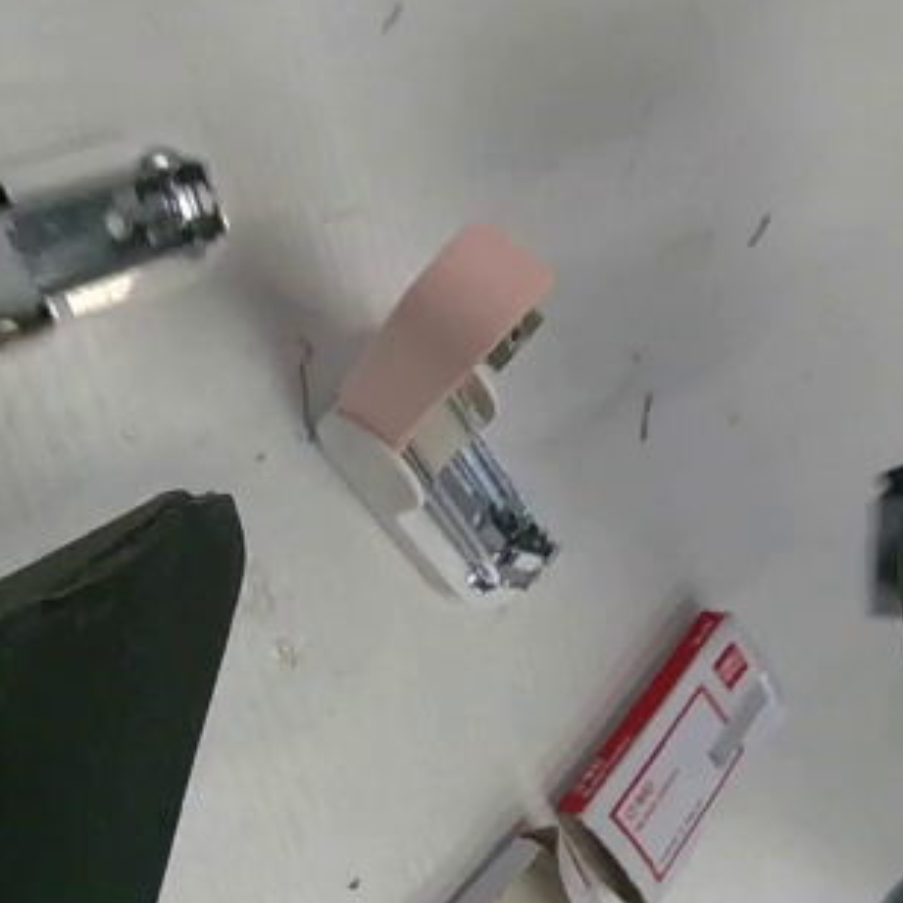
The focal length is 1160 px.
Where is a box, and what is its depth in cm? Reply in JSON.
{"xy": [633, 813], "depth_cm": 27.7}
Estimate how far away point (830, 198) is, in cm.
34.9
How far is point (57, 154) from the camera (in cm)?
19.5
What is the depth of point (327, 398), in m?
0.23
